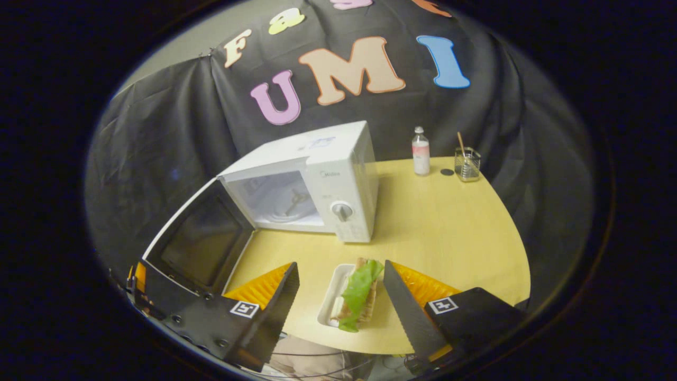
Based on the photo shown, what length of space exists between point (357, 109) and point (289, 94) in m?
0.32

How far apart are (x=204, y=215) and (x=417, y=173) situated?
69.9 cm

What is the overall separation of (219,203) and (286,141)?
11.58 inches

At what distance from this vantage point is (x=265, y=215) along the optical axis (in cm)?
52.5

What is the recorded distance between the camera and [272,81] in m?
0.57

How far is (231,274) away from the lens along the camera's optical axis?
0.37 metres

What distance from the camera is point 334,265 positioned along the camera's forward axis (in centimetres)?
35.8

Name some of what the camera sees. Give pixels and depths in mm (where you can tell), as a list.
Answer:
- yellow table (455,233): 325 mm
- small bottle (421,151): 514 mm
- sandwich (358,293)
- white tray (329,299): 252 mm
- glass jar (467,164)
- microwave oven (317,180): 293 mm

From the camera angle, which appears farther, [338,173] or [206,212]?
[206,212]

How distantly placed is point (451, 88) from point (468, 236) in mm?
566

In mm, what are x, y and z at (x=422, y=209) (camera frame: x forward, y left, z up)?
(429, -225, -46)

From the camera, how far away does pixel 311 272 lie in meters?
0.35

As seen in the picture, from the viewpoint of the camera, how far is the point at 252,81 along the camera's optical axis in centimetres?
58.8

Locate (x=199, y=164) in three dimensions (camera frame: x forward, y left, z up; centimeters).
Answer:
(73.8, 83.1, 19.8)

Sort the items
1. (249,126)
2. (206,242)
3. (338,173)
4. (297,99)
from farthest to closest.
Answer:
1. (249,126)
2. (297,99)
3. (206,242)
4. (338,173)

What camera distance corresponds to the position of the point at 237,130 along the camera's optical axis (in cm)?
82.5

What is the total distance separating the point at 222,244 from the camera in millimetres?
383

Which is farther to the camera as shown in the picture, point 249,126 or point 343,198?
point 249,126
